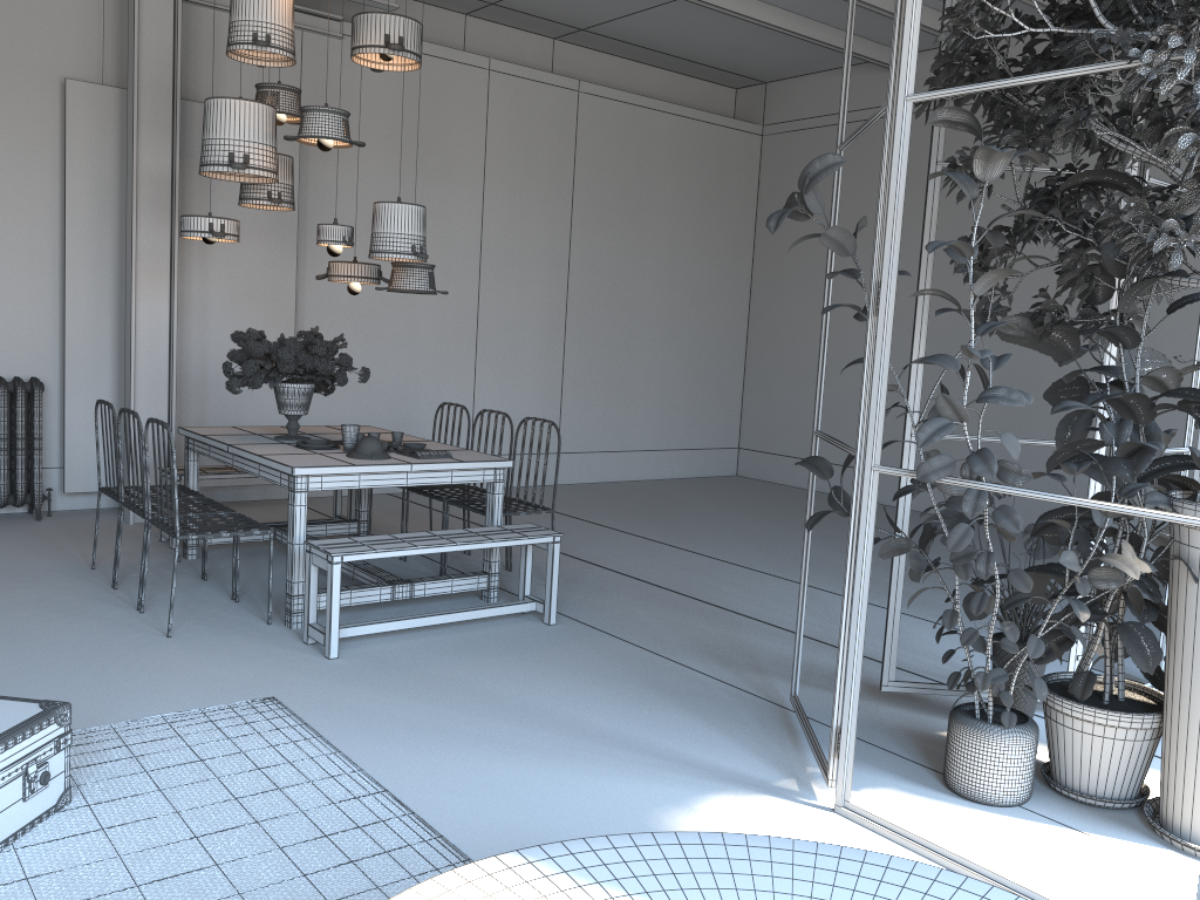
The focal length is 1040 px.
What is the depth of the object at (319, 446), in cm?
563.7
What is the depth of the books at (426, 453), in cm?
556.3
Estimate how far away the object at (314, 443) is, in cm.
563.6
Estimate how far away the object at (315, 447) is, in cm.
563.7
